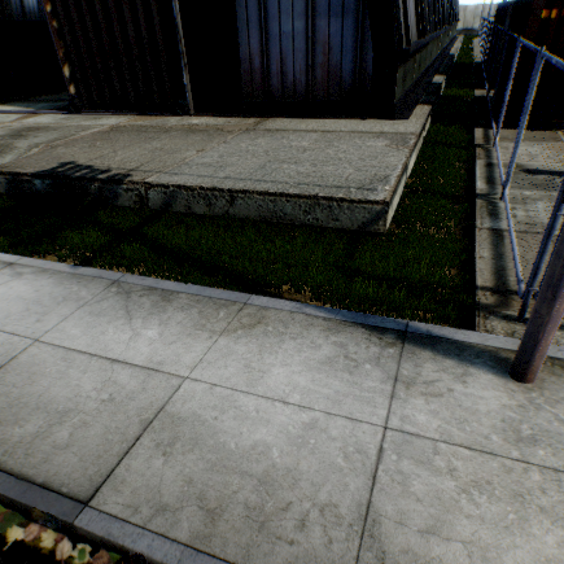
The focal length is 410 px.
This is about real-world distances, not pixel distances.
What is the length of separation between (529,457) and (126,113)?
14.6 metres

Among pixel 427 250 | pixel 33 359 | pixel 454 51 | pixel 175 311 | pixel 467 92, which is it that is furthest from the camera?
pixel 454 51

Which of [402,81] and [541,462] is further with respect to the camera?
[402,81]

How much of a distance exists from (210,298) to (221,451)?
2245mm

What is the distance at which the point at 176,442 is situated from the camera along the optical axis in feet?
10.4

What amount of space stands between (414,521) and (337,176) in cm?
575

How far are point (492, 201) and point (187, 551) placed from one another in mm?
7137

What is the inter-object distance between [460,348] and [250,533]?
2.64 m

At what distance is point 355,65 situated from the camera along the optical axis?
1125 centimetres

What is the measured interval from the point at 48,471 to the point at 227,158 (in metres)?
6.89

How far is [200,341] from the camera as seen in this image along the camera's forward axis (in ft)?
14.1

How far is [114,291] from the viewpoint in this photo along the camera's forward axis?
5255 mm

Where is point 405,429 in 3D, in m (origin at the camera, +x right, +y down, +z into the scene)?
(0.97, 1.18, 3.20)

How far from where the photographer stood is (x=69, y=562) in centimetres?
259

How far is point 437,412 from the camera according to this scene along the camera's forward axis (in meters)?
3.34

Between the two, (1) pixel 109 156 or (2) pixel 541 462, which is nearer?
(2) pixel 541 462

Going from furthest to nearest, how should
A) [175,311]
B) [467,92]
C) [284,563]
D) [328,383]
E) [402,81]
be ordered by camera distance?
[467,92], [402,81], [175,311], [328,383], [284,563]

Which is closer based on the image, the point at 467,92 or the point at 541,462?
the point at 541,462

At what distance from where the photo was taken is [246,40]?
1189 cm

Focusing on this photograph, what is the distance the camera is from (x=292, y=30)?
11.4 metres

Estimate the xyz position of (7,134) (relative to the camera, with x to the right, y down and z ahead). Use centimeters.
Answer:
(-784, -414, 1212)

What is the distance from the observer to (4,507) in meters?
2.87

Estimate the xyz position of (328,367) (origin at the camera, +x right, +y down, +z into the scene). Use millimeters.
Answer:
(438, 822, 3865)
